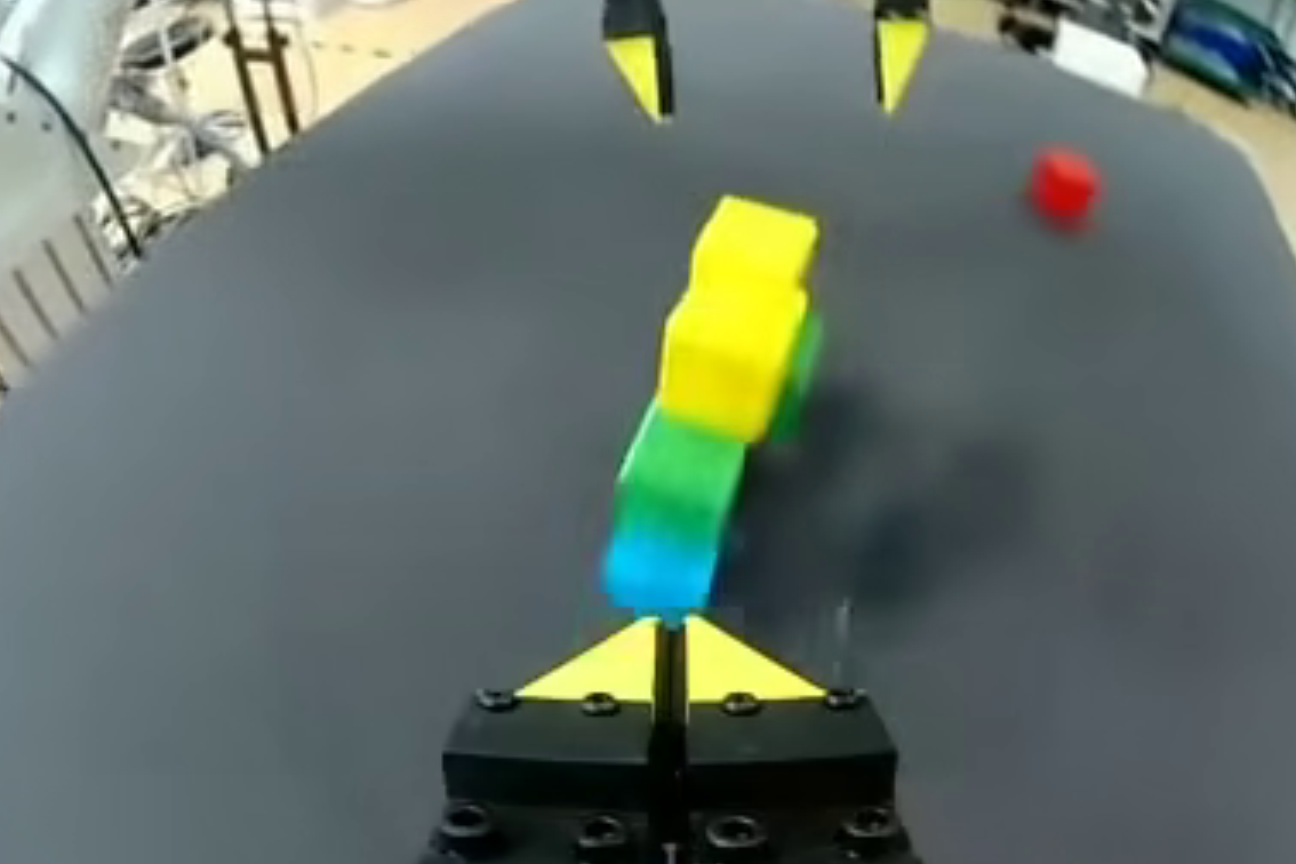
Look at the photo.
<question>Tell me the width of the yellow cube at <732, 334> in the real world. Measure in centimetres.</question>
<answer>3.1</answer>
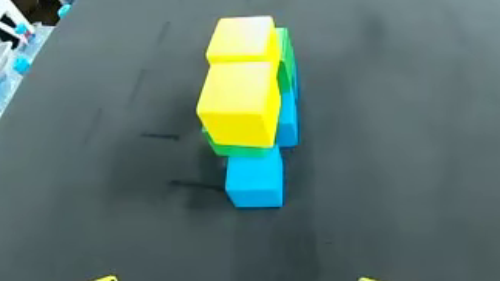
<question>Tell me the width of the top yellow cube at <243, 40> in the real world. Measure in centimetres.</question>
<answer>3.4</answer>
